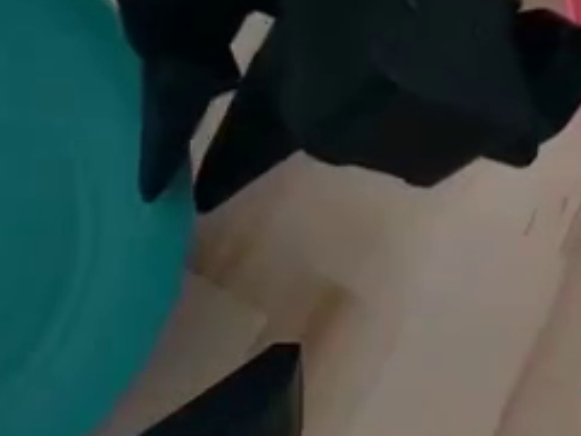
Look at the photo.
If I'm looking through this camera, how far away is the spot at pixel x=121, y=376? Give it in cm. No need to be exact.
24 cm
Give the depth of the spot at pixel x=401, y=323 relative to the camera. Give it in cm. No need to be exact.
29 cm
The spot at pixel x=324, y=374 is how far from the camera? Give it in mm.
279 mm
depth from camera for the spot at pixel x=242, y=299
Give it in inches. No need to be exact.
11 in
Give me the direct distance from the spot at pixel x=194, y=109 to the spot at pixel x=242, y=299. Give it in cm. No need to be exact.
8 cm
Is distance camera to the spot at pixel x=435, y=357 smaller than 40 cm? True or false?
true
